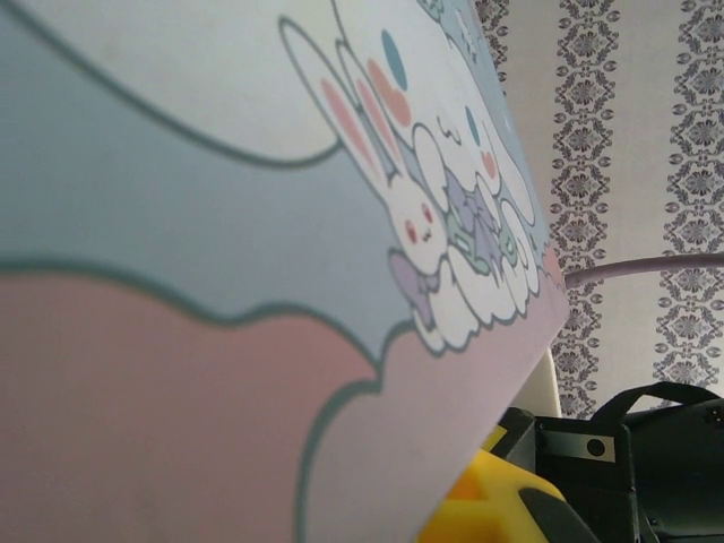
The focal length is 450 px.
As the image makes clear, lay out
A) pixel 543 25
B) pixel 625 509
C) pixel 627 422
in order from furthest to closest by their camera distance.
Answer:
1. pixel 543 25
2. pixel 627 422
3. pixel 625 509

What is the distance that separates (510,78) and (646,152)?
7.75 inches

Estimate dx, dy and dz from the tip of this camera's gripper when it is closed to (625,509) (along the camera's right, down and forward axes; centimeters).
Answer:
(9.0, 4.4, 5.4)

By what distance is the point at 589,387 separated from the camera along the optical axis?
600 mm

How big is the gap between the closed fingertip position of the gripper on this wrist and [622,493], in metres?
0.114

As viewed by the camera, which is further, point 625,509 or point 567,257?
point 567,257

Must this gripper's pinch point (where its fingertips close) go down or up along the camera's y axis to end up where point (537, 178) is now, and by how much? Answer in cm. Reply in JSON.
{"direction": "up", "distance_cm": 16.5}

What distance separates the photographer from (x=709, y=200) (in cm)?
53.7

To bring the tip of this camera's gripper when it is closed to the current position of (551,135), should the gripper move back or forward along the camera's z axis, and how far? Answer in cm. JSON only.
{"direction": "forward", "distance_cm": 49.5}

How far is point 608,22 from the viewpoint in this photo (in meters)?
0.555

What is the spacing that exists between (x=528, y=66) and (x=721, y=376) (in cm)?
46.6

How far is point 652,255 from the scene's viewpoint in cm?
56.2

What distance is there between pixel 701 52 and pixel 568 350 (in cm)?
39.6

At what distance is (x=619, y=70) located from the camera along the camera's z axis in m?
0.556

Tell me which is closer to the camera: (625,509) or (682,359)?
(625,509)

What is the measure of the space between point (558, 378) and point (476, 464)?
60.9 centimetres

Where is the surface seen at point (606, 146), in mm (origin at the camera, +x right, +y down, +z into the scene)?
(325, -166, 568)

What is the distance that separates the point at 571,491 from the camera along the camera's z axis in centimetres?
15.8

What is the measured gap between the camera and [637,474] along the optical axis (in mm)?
202

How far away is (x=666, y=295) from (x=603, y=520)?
20.53 inches

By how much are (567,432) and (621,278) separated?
49.6 centimetres

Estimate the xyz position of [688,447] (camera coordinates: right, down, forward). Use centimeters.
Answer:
(14.9, 7.7, 19.7)

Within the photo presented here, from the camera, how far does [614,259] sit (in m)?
0.578

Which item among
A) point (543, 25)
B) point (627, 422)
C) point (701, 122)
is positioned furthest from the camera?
point (543, 25)

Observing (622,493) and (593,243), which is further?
(593,243)

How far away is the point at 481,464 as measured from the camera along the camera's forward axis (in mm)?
70

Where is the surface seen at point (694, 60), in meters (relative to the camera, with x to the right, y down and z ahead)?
(0.409, -0.258, 0.530)
